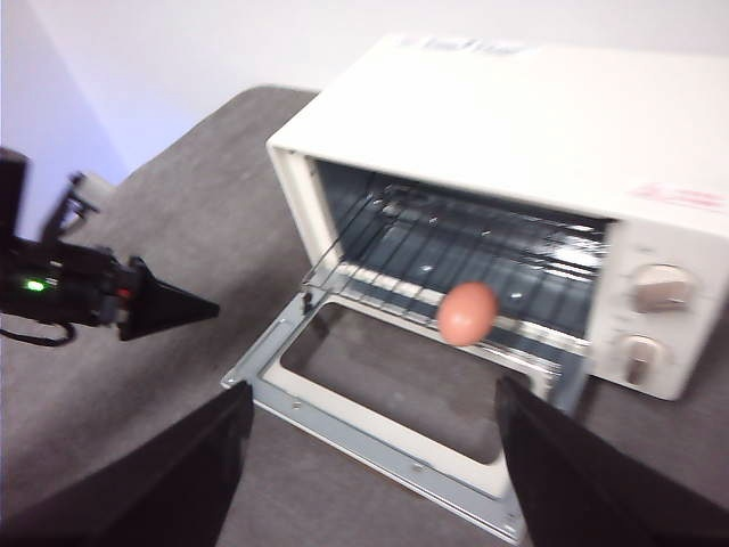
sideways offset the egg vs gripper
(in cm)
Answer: right 8.0 cm
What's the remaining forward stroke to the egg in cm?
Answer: 28.4 cm
